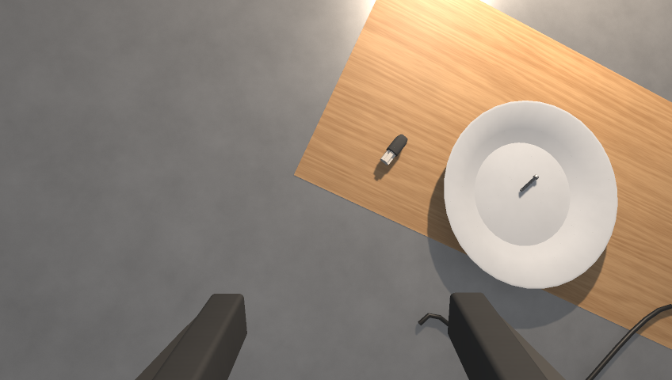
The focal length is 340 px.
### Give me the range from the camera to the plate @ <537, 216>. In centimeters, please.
43.8 centimeters.

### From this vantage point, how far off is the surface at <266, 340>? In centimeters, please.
Maybe 38.8 centimeters.

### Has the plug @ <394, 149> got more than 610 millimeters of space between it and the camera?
No

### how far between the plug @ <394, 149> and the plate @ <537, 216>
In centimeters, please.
~20.8 centimeters

